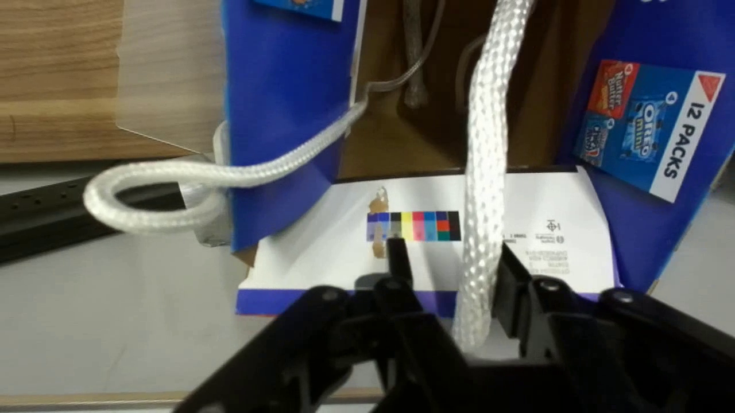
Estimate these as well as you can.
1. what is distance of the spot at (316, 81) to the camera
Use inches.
6.1 inches.
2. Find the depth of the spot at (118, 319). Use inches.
9.4 inches.
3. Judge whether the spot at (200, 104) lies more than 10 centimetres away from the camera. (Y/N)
Y.
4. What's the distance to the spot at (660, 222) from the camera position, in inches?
6.1 inches.
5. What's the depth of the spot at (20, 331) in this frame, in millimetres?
234 millimetres.
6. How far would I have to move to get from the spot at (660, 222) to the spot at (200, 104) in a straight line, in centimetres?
33.0 centimetres.
